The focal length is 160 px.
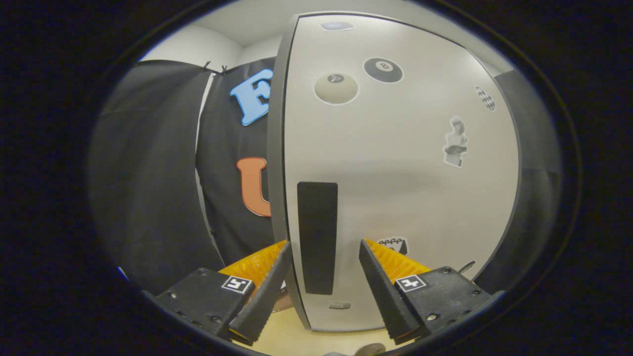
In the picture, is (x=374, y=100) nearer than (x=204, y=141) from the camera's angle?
Yes

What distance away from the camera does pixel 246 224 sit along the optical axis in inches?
28.72

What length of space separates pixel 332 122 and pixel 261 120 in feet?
2.338

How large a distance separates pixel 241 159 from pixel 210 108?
18.40 inches

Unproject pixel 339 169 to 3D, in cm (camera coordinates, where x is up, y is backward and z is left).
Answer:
(1.4, -13.3, -1.4)

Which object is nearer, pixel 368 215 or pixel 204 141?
pixel 368 215

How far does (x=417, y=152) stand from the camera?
121mm

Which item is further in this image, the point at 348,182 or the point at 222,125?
the point at 222,125

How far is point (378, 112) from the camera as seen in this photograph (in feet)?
0.397

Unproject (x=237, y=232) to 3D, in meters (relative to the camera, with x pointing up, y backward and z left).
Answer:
(-0.291, -0.736, 0.446)

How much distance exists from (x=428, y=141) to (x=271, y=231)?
2.471 ft

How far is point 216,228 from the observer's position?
0.760 m

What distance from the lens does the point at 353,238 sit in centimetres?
14.0

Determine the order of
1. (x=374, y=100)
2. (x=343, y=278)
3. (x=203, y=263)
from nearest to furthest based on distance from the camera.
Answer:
(x=374, y=100), (x=343, y=278), (x=203, y=263)

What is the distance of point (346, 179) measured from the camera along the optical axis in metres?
0.134

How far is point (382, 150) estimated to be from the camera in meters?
0.126

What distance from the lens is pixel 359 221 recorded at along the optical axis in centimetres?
13.7

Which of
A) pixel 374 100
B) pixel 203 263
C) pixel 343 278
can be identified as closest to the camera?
pixel 374 100

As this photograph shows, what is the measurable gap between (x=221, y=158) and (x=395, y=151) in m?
0.836

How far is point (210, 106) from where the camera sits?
27.25 inches

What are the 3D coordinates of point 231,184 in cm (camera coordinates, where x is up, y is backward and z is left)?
(-0.1, -72.1, 44.9)

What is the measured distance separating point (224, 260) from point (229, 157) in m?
0.736

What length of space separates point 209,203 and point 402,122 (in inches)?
37.46
